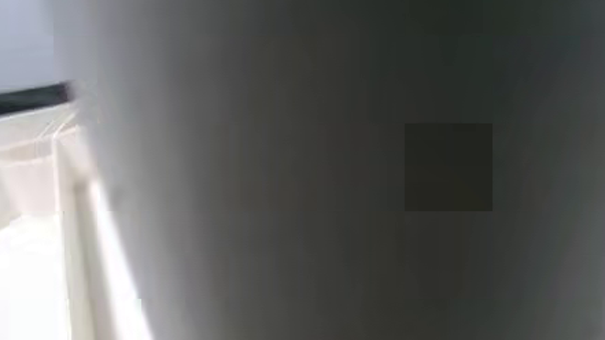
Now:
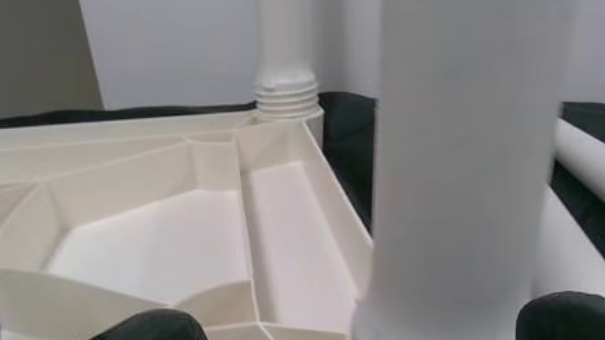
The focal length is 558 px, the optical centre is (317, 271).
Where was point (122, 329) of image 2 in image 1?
on the gripper
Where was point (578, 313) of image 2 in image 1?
on the gripper
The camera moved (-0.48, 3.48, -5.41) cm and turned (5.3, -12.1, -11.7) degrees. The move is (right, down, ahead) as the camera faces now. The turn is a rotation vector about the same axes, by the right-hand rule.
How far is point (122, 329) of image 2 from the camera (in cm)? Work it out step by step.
Match in image 1: it moves with the camera, so can't triangulate
Depth by eye ≈ 9.1 cm
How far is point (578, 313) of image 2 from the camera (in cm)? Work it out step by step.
Match in image 1: it moves with the camera, so can't triangulate
Depth by eye ≈ 9.0 cm
